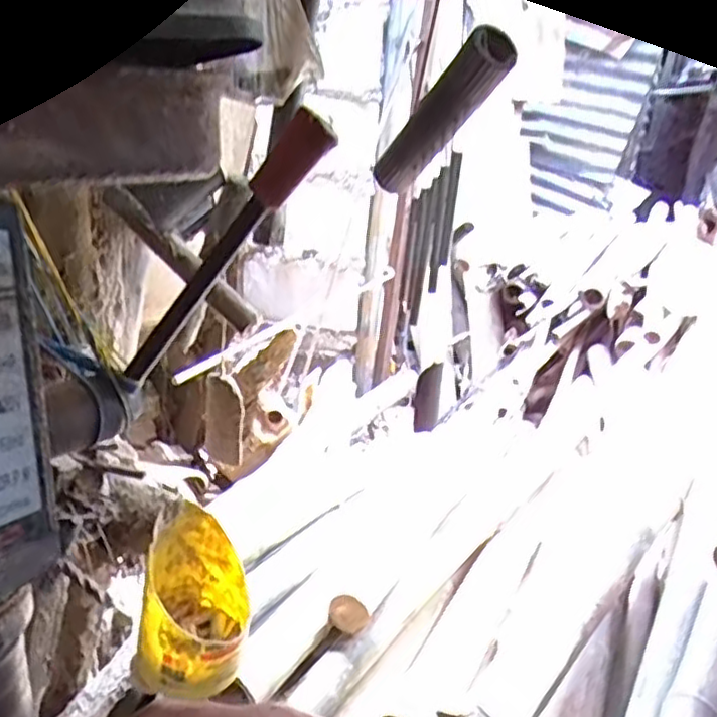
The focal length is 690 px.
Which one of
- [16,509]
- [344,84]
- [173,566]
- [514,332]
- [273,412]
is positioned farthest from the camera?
[514,332]

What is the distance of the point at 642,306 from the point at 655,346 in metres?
0.197

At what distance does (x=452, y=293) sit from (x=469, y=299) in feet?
0.430

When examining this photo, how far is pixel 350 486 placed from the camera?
1478 millimetres

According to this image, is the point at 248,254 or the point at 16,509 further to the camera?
the point at 248,254

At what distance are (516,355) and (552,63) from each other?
126.2 centimetres

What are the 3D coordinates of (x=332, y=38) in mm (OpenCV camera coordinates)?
(-68, -852, 1839)

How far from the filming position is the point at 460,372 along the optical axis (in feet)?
7.228

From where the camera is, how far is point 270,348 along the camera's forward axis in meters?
1.262

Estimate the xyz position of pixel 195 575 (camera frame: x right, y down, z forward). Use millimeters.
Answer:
(-153, 204, 647)

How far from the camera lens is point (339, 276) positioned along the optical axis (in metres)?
1.983

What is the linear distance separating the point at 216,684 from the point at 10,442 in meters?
0.475

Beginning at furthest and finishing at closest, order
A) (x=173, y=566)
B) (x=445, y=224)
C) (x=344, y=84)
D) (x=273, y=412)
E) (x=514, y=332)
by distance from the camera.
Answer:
(x=514, y=332)
(x=344, y=84)
(x=273, y=412)
(x=173, y=566)
(x=445, y=224)

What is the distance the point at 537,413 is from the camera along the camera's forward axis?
6.312 feet

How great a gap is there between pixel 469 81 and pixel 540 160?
243.3 cm

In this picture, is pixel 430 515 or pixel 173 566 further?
pixel 430 515

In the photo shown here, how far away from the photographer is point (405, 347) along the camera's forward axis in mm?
2225

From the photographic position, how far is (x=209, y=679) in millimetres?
576

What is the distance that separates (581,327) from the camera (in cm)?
194.1

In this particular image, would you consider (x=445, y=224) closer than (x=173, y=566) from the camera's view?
Yes

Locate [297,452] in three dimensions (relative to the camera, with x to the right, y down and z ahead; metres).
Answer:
(-0.129, 0.200, 1.465)

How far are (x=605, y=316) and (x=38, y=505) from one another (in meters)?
1.883

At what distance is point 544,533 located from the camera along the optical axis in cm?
111.0
